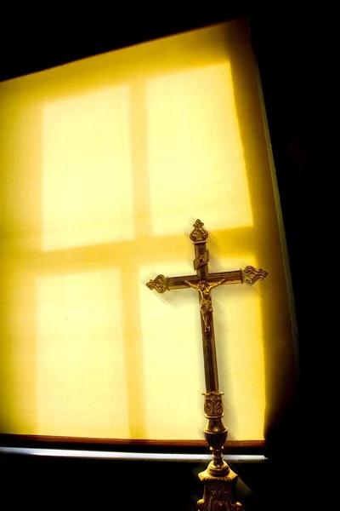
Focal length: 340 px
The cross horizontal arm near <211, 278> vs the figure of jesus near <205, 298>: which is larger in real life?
the cross horizontal arm
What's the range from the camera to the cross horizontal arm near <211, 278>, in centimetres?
about 72.2cm
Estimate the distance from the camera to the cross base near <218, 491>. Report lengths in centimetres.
about 61.0cm
